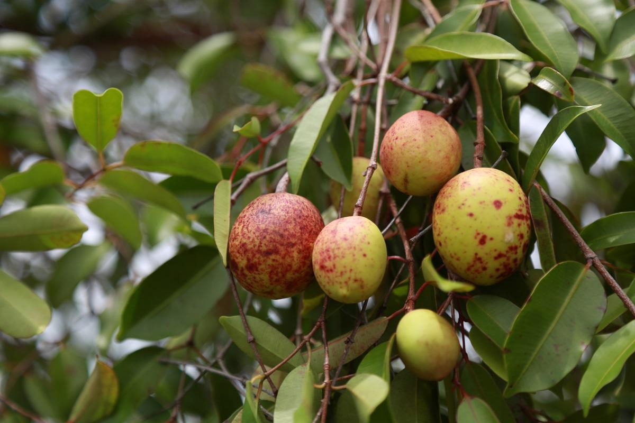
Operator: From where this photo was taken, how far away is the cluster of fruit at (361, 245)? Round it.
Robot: ~34 centimetres
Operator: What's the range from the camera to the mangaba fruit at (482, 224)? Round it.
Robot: ~34 centimetres
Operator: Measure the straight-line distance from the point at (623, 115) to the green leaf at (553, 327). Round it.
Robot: ~12 centimetres
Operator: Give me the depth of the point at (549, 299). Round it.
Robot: ~34 centimetres
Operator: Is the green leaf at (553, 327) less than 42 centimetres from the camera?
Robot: Yes
